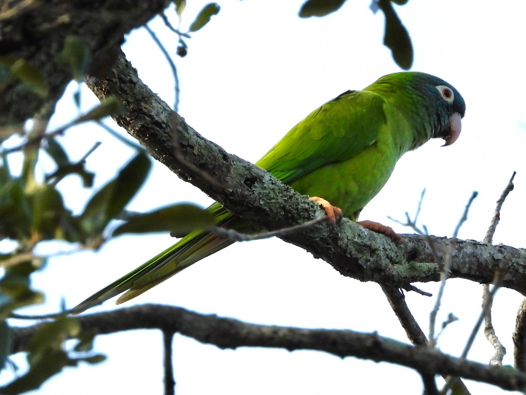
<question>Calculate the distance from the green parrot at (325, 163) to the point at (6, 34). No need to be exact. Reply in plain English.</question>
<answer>distance from the green parrot at (325, 163) to the point at (6, 34) is roughly 317 mm</answer>
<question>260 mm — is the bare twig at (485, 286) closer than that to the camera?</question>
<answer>no</answer>
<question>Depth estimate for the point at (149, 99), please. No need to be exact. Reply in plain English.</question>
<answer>From the lens, the point at (149, 99) is about 456 mm away.</answer>
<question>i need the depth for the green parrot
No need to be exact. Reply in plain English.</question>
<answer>The camera is separated from the green parrot by 598 mm.</answer>
